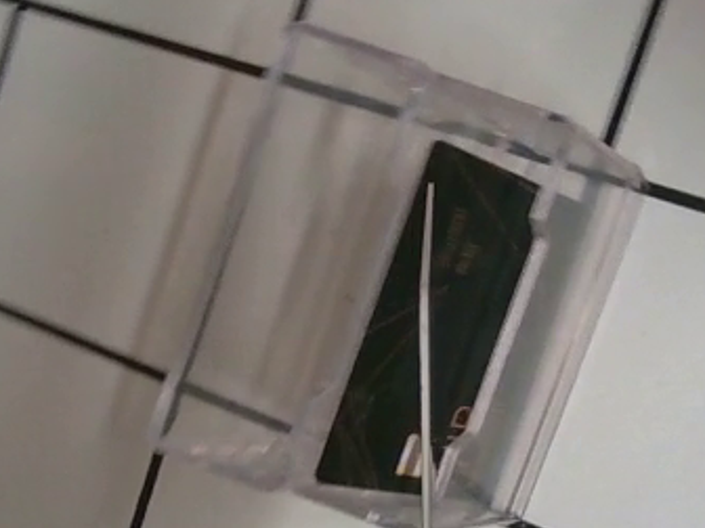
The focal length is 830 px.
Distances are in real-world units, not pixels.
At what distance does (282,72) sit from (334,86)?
1.7 centimetres

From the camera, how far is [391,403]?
199mm

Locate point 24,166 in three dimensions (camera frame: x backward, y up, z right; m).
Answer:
(-0.287, 0.032, -0.109)

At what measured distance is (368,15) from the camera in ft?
0.820

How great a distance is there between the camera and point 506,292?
0.197m

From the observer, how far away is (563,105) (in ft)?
0.753

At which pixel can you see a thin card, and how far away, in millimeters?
(462,292), 191 millimeters

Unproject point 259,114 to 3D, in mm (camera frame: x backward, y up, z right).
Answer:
(-259, 45, -28)

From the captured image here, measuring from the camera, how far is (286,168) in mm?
255

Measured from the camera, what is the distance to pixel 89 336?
0.275 metres

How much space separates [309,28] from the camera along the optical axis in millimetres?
252

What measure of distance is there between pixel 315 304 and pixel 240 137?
0.189ft

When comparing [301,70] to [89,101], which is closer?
[301,70]

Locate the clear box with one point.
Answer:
(269, 286)

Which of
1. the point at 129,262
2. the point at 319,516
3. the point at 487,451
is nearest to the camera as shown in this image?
the point at 487,451

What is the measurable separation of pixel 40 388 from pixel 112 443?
0.032 metres

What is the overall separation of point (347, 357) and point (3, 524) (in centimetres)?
16.1

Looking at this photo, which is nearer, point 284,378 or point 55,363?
point 284,378

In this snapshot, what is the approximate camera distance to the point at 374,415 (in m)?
0.198
